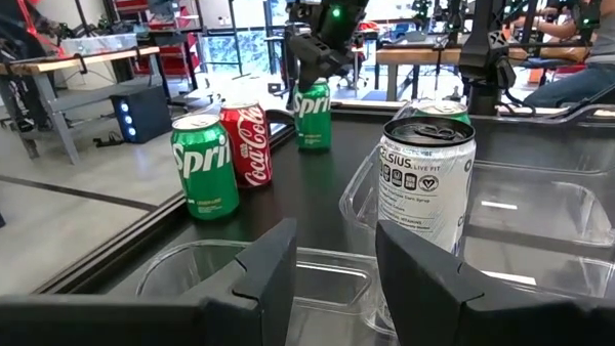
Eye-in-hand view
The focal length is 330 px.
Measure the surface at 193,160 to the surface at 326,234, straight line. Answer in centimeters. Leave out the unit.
18.5

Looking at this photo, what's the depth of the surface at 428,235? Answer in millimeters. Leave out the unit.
215

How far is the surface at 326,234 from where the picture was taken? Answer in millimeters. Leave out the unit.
400

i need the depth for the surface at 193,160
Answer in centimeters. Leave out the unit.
40.4

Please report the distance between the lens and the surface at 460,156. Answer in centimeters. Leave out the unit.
19.4

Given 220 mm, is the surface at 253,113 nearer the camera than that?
No.

